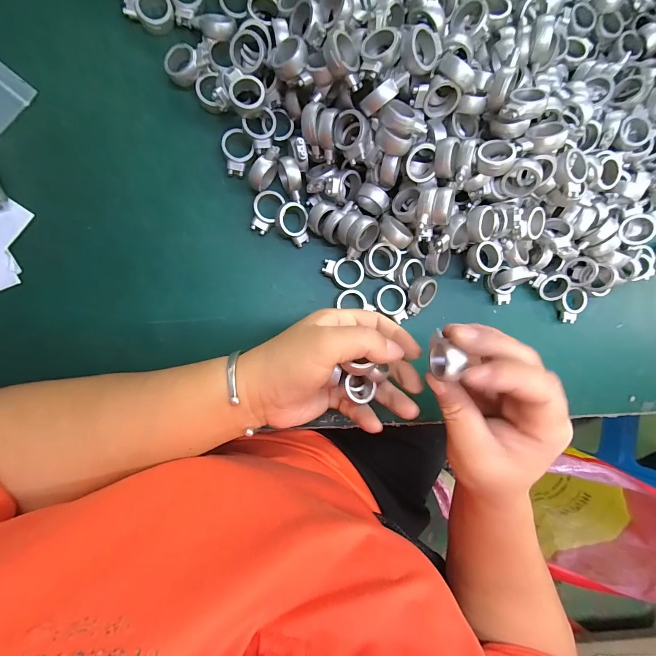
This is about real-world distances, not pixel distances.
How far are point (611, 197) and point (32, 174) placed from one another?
457 millimetres

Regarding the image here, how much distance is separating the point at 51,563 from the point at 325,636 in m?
0.125

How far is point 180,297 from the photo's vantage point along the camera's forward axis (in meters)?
0.251

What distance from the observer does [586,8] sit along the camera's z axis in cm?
27.9

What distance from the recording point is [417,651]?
162mm

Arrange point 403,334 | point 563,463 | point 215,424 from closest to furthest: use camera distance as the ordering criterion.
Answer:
point 215,424
point 403,334
point 563,463

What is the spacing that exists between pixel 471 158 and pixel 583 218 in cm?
12.3

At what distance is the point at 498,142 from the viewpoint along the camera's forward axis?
22.5cm

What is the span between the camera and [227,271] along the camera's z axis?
25.7 cm

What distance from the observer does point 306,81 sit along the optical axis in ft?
0.718

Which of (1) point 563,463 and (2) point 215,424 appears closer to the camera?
(2) point 215,424

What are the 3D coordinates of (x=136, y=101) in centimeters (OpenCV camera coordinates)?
(-14.7, -17.4, 24.3)

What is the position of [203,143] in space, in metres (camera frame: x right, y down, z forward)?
(-0.099, -0.147, 0.252)

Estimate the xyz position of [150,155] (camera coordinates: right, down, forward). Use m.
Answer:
(-0.139, -0.135, 0.247)

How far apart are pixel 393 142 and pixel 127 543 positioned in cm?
27.3

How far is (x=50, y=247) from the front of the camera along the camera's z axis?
239 millimetres

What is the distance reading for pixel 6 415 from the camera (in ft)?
0.589

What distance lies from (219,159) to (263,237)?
70 mm

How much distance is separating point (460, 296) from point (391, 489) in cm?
24.8

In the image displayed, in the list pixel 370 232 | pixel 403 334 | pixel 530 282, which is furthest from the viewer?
pixel 530 282

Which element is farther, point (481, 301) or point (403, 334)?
point (481, 301)

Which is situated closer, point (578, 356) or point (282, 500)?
point (282, 500)

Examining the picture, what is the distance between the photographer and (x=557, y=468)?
0.470 metres
